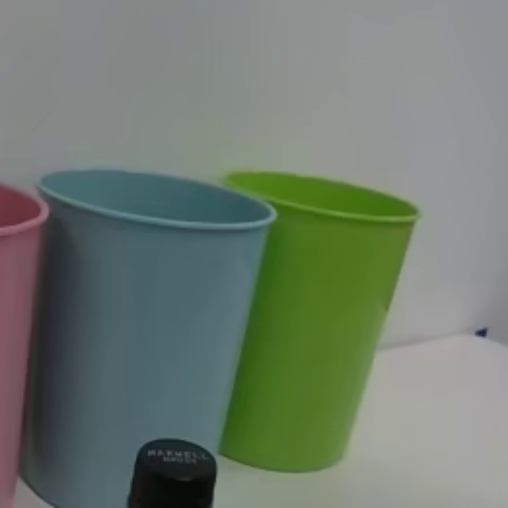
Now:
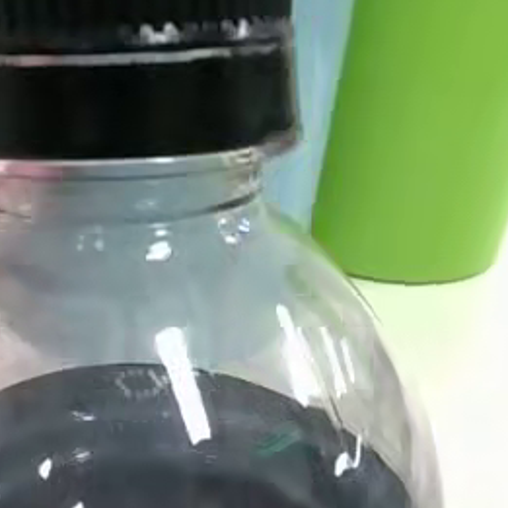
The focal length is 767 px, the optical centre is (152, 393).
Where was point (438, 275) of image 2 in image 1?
[308, 466]
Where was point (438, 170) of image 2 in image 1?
[306, 405]
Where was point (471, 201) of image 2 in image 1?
[327, 423]
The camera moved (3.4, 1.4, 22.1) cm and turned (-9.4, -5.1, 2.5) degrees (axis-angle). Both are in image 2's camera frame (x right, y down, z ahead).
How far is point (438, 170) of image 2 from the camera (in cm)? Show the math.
Same point in image 1: (306, 405)
Lens distortion: small
Corrected for the turn = (306, 405) rotated by (9.4, 5.1, -2.5) degrees = (379, 269)
Disparity in y = 269 - 170 = 99 px
Pixels from centre = 269 - 393 = -124 px
Depth = (focal length * move down - pixels from centre * move ahead) / disparity = (767 * 1.4 - (-124) * 22.1) / 99 = (1073.8 - (-2740.4)) / 99 = 3814.2 / 99 = 38.5 cm
